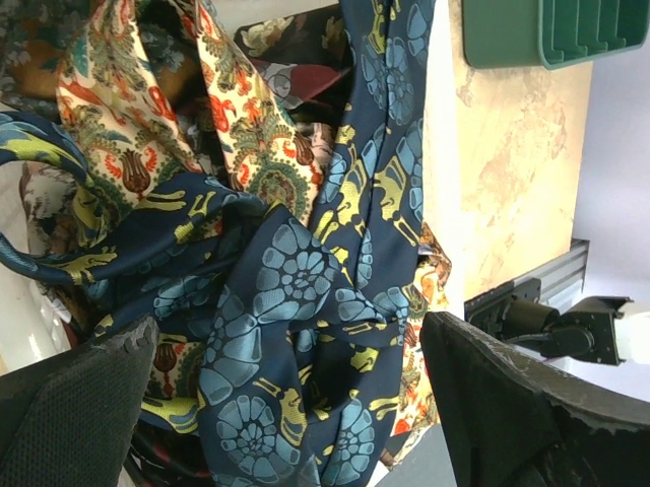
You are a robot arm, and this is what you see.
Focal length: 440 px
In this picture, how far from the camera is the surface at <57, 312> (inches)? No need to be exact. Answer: It's 7 in away.
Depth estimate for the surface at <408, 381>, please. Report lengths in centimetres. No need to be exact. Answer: The camera is 26 cm from the surface at <408, 381>.
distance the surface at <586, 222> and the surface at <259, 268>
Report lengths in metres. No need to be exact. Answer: Roughly 0.77 m.
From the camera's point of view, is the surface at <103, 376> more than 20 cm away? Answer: No.
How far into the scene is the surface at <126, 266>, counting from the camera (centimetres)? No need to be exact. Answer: About 14 cm from the camera.
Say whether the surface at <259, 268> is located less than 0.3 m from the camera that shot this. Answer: Yes.
